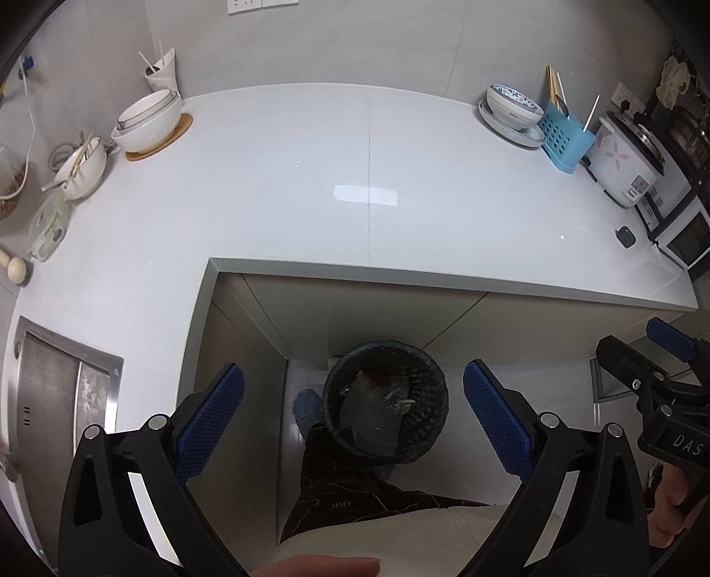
the spot at column 179, row 173 camera range ... 38.4cm
the spot at column 428, row 376 vs the spot at column 468, row 443 nearer camera ... the spot at column 428, row 376
the spot at column 321, row 64 z-depth ... 49.2cm
depth at the spot at column 220, row 345 ... 38.2cm
closer one (the spot at column 253, row 434, the spot at column 162, row 243) ... the spot at column 162, row 243
range the spot at column 179, row 173 to the spot at column 220, row 345 ... 31.4cm
